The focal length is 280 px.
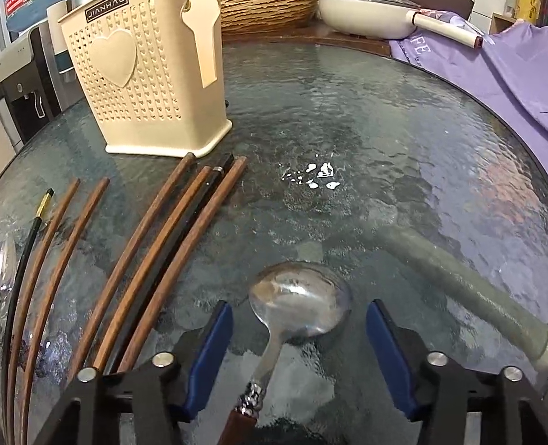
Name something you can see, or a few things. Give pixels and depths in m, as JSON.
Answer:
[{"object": "wooden-handled spoon", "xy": [293, 302], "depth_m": 0.116}]

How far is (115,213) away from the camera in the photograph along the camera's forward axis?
0.186 m

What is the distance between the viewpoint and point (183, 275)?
0.485 ft

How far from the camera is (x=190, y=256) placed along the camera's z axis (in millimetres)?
156

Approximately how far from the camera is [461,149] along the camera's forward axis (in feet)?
0.723

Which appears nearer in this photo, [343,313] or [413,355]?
[413,355]

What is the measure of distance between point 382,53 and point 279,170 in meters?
0.573

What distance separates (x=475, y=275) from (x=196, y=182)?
193mm

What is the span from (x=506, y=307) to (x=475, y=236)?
54 millimetres

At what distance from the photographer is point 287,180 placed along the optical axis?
0.642 feet

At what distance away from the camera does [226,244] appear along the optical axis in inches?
6.30

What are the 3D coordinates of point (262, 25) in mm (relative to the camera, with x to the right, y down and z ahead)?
(-44, -541, 623)

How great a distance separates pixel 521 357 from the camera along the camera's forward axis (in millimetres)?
92

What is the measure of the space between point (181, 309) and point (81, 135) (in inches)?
12.73

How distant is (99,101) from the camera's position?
0.205 m

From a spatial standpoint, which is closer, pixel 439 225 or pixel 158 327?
pixel 158 327

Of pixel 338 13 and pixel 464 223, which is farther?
pixel 338 13

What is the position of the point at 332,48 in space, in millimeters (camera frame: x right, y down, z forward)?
(114, -366, 490)
